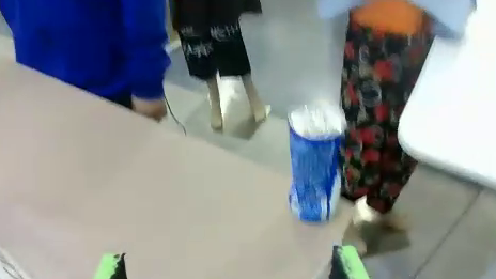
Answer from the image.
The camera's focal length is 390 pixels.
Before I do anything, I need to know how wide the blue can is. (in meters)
about 0.044 metres
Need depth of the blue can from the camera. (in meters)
about 0.327 metres
